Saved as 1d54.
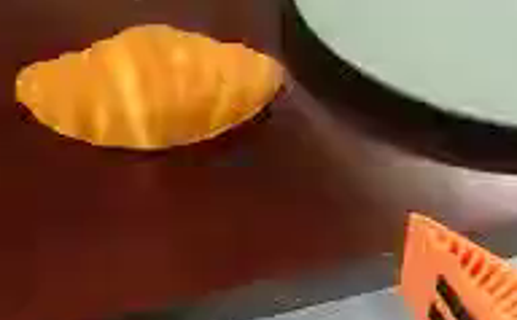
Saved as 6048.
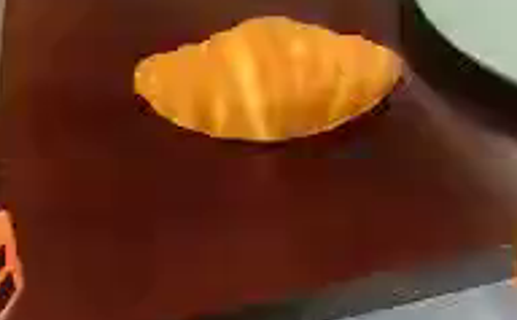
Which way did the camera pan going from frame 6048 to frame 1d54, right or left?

right

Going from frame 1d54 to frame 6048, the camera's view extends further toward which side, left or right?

left

